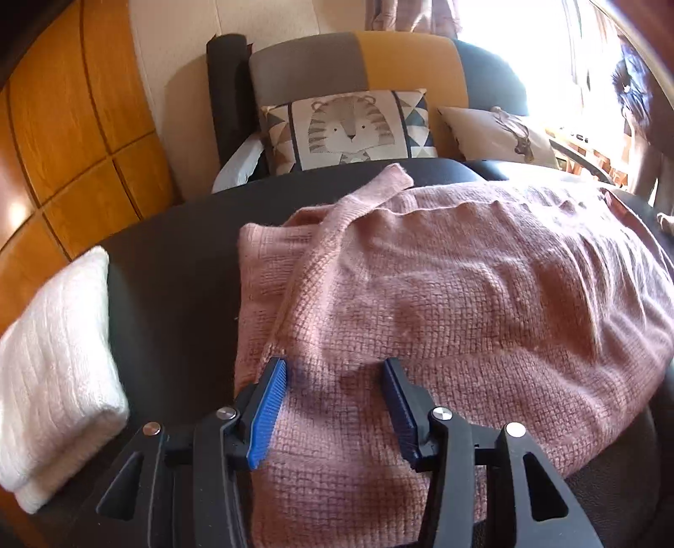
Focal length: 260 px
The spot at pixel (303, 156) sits 0.661 meters from the camera.
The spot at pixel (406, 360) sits 0.115 meters from the camera.
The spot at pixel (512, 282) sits 0.124 meters from the camera.
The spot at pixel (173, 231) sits 0.305 meters from the camera.
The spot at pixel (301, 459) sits 0.092 meters from the camera.
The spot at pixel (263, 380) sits 0.093 meters from the camera.
